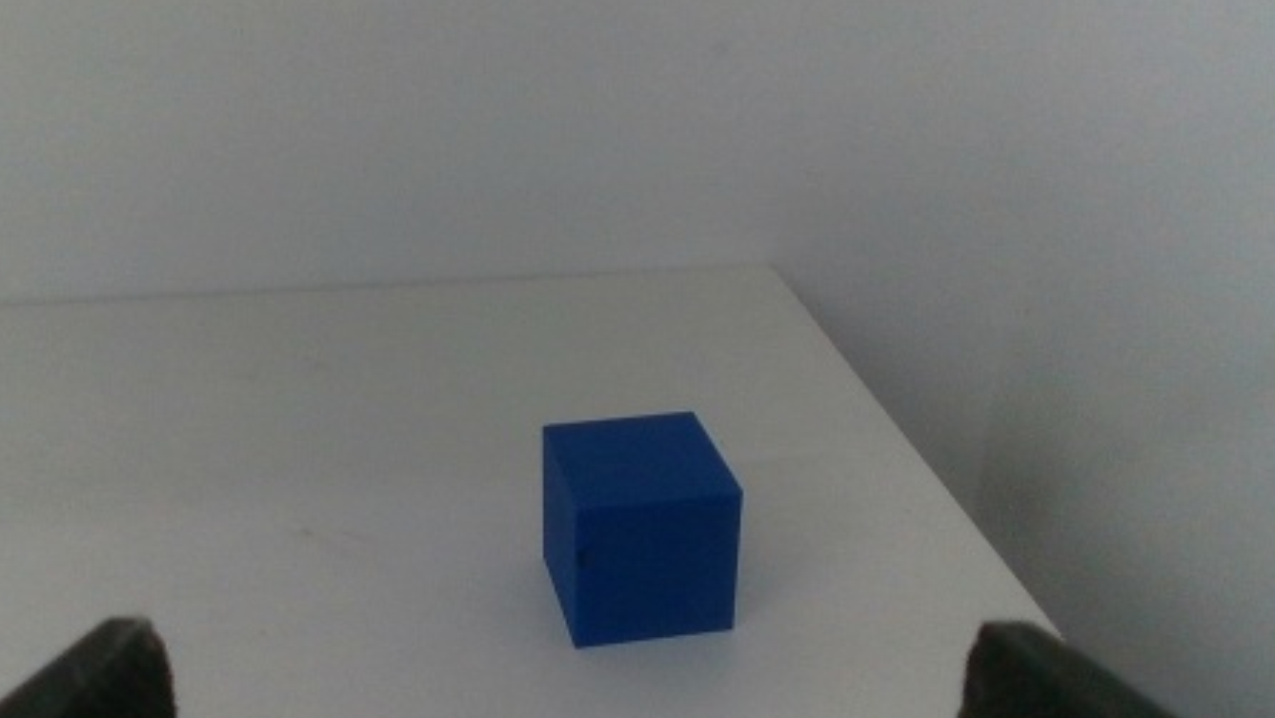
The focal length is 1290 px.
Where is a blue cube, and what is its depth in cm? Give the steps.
Pixel: (638, 487)
Endpoints: (633, 420), (653, 636)
Size in pixels = √((653 - 633)² + (636 - 420)²) = 217 px
Actual size ≈ 6.8 cm
Depth = focal length × actual size / size in pixels = 1290 × 6.8 / 217 = 40.4 cm
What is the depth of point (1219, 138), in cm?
52.7
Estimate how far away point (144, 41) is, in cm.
59.8
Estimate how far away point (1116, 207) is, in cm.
59.7
